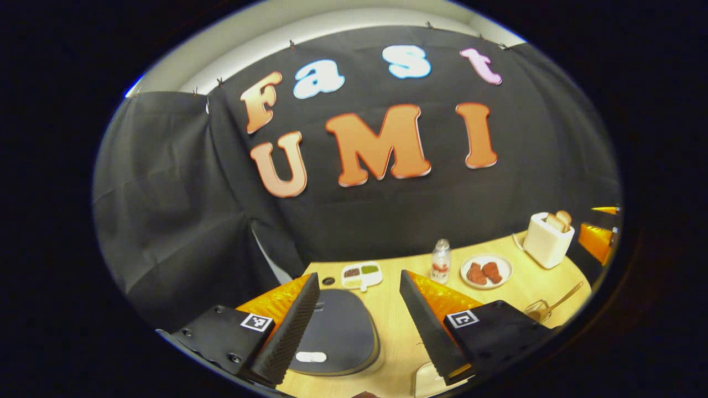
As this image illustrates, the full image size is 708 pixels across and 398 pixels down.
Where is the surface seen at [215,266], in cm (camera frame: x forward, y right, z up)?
(62.8, -70.9, -38.4)

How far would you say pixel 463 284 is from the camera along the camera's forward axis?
0.47 metres

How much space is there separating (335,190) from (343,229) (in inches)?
8.13

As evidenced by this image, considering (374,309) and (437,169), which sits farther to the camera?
(437,169)

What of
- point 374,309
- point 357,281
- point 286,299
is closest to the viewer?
point 286,299

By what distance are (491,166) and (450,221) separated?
30.9cm

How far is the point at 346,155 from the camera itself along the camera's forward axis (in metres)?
0.67

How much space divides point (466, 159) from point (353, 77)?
0.57 metres

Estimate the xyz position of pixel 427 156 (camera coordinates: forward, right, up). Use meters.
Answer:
(0.592, 0.265, 0.180)

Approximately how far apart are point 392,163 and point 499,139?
46.4cm

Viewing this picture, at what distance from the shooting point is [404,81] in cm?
50.6

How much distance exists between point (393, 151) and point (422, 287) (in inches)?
22.88

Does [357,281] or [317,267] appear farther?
[317,267]

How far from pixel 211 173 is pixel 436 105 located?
3.835 feet

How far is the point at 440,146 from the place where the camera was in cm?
56.5

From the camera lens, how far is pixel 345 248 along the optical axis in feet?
2.76

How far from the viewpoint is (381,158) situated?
640mm

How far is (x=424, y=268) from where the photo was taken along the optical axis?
626 mm

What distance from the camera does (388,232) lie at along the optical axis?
2.443 ft

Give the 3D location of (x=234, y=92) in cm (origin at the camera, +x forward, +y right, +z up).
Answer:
(69.3, -73.5, 74.5)

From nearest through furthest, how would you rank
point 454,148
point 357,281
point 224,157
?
point 454,148
point 357,281
point 224,157

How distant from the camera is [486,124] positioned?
18.72 inches

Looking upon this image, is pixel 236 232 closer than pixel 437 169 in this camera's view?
No
